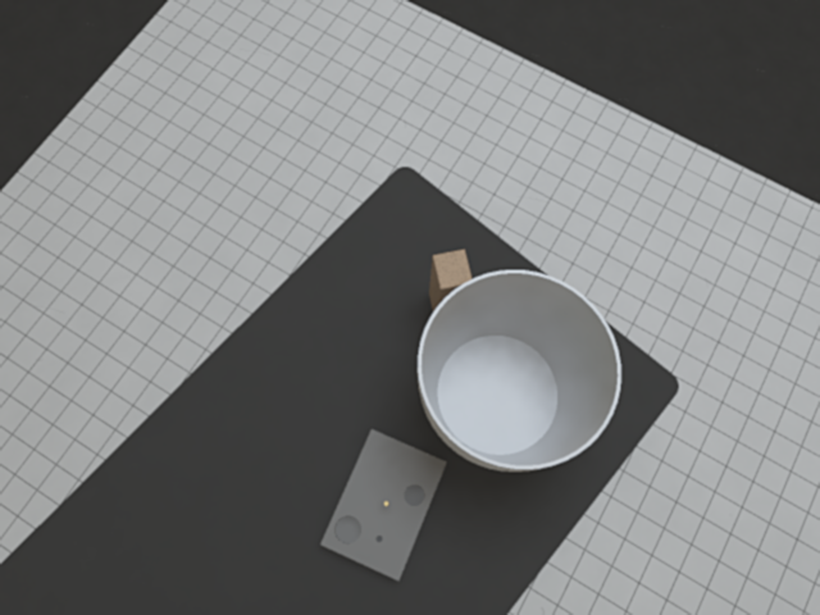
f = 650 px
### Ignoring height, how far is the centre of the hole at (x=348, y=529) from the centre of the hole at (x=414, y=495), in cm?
approximately 7.1 centimetres

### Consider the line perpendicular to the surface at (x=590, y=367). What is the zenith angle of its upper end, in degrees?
approximately 84°

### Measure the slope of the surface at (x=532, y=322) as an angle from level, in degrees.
approximately 77°

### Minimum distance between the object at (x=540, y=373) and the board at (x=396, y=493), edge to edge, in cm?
approximately 2.0 centimetres

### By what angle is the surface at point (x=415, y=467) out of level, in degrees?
approximately 0°

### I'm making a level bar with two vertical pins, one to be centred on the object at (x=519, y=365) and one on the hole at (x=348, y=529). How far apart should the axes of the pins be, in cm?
approximately 20.2 centimetres

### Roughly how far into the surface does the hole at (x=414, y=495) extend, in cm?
approximately 0.8 centimetres

